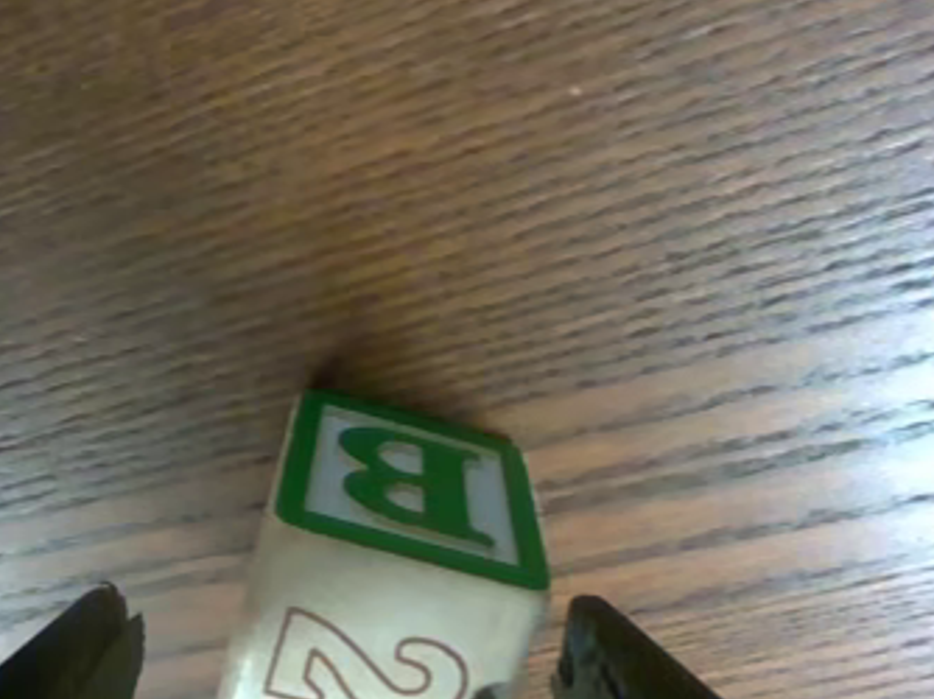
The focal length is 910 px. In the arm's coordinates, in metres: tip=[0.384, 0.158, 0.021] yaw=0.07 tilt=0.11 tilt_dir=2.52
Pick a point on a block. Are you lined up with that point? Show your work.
Block: at (395, 602)
Spot straight below the gripper: (339, 641)
Gap right in the image ≈ 0.007 m
Gap up in the image ≈ 0.008 m
Image right, in the arm's axes = (cos(yaw), sin(yaw)) = (cos(0.07), sin(0.07)) = (0.998, 0.070)
Image up, in the arm's axes = (-sin(yaw), cos(yaw)) = (-0.070, 0.998)
Move = gap right × image right + gap up × image up = 0.007 × (0.998, 0.070) + 0.008 × (-0.070, 0.998) = (0.006, 0.008) m
Goal = tip + move = (0.384, 0.158) + (0.006, 0.008) = (0.390, 0.166) m
Length of the move = √(0.006² + 0.008²) = 0.010 m
Lined up (within 0.02 m)? 0.010 < 0.02, so yes
